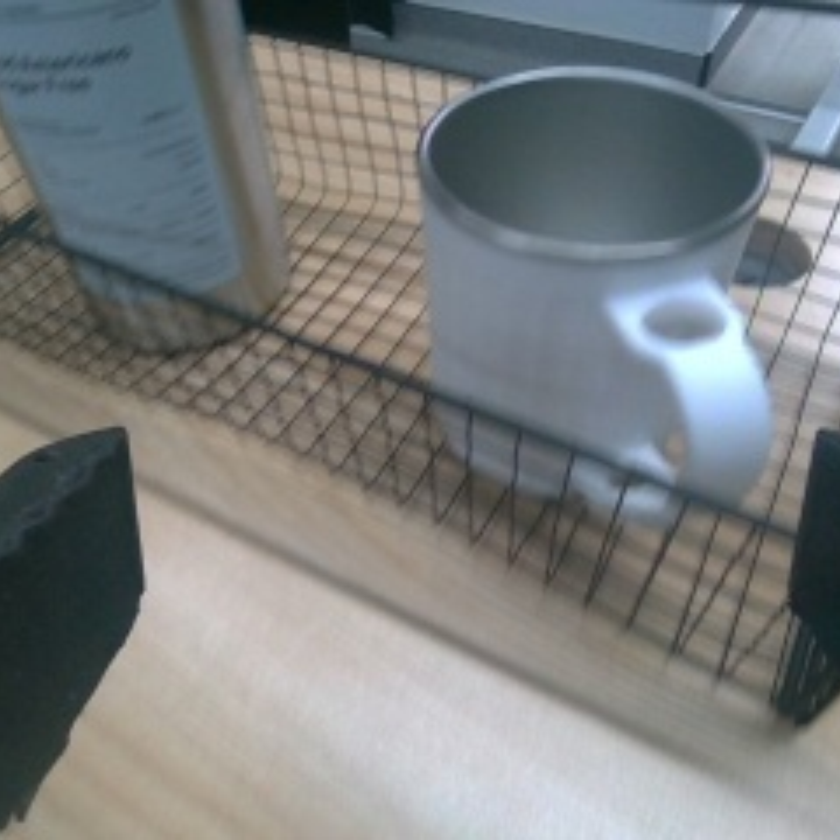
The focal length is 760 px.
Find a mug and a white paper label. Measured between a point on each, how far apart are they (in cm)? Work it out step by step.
Mug: at (593, 169), depth ≈ 23.4 cm
White paper label: at (85, 64), depth ≈ 21.3 cm
Offset in the image plane ≈ 15.0 cm
Depth offset = 23.4 - 21.3 = 2.1 cm
Total distance = √(offset in the image plane² + depth offset²) = √(15.0² + 2.1²) = 15.1 cm
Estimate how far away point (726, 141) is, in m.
0.200
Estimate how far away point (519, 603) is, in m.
0.223
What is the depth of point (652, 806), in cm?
18.6
